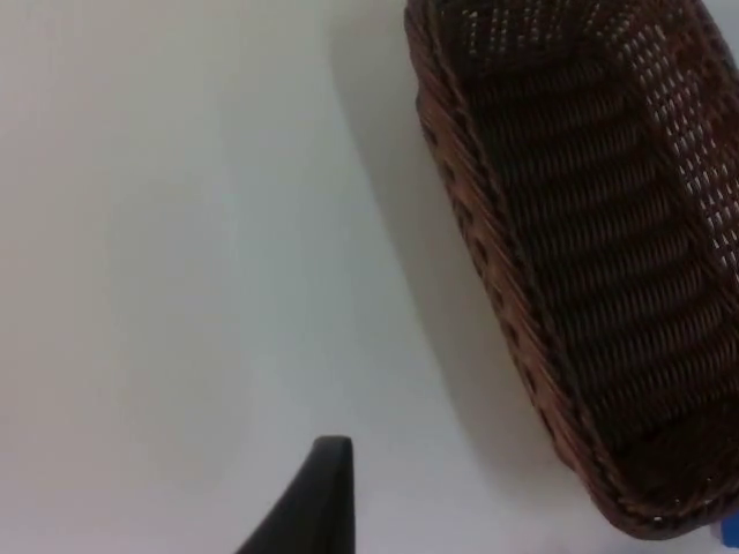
The Euclidean distance from the basket located at 576,231 to the point at 520,37 measures 123 mm.
The z-distance from the camera to the basket located at 576,231 is 411 mm.
Looking at the point at 565,473 and the point at 677,196, what sits nearer the lens is the point at 565,473.
The point at 335,115 is at a depth of 402 mm.
Going straight from the point at 146,29 to the point at 261,353 covers 189 mm.
From the look of it, the point at 520,37 is 430 mm from the camera.
